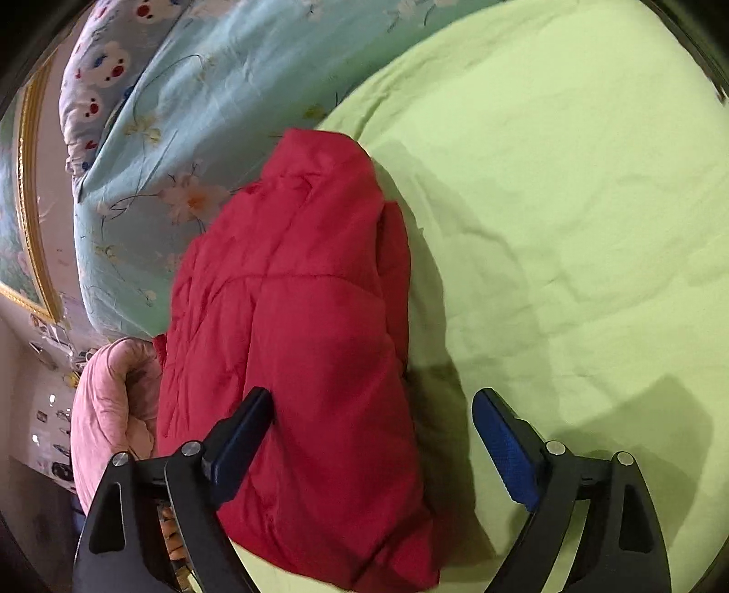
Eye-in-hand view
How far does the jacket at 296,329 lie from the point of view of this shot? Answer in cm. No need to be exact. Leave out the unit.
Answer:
11
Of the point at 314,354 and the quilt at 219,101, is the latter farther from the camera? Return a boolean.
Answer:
true
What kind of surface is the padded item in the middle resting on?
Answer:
A light green cloth or sheet
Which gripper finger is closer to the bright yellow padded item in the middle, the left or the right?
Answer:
The left, but the item is red
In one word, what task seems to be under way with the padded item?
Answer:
Folding
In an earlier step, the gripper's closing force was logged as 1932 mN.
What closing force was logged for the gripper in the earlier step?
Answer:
1932 mN
